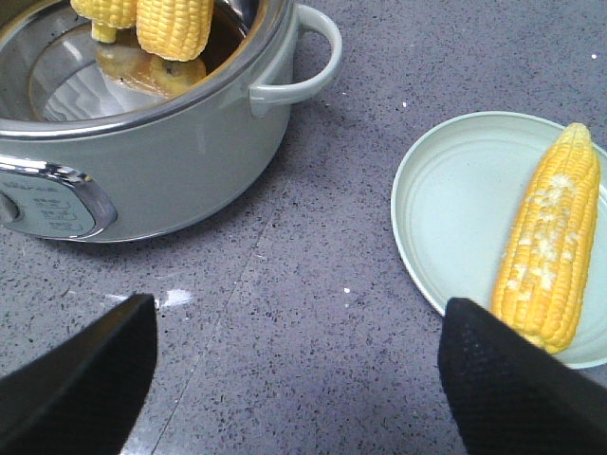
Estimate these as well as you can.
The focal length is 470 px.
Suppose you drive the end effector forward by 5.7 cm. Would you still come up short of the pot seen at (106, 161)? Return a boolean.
true
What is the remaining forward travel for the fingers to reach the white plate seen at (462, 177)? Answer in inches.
Along the tool axis, the white plate seen at (462, 177) sits beyond the tool tip by 10.0 in.
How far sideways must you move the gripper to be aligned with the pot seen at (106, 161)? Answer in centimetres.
Lining my fingers up with the pot seen at (106, 161) takes a sideways move of 9.6 cm left.
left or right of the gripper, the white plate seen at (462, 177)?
To reach the white plate seen at (462, 177), the hand has to go right.
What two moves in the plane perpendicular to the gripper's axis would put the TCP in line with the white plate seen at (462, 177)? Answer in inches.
To line the gripper up with the white plate seen at (462, 177) in its own frame, it should move 5.0 in right and 1.4 in down.
